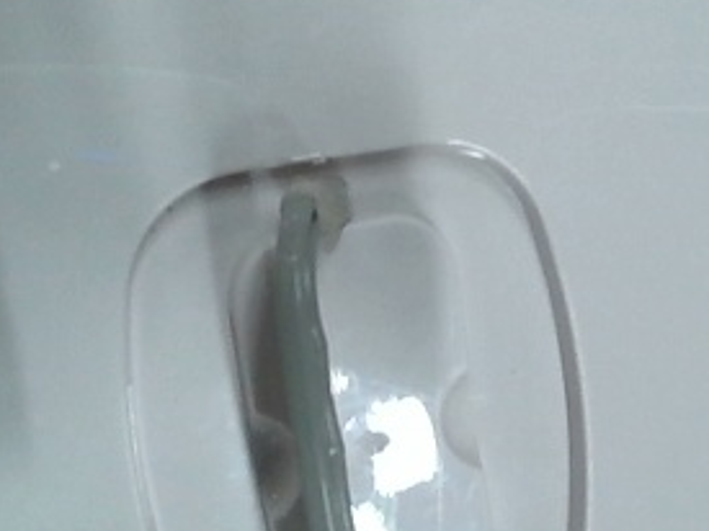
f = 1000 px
Judge whether the point at x=150, y=264 lies more than 11 cm away from the camera. -> yes
What distance is the point at x=194, y=29 from the camera at? I need it in centimeters. A rough figure will do. Number only. -> 22
Work out how far the point at x=264, y=197 is from the camera's viewpoint. I need it in centimeters. A rough figure will do. Number only. -> 23
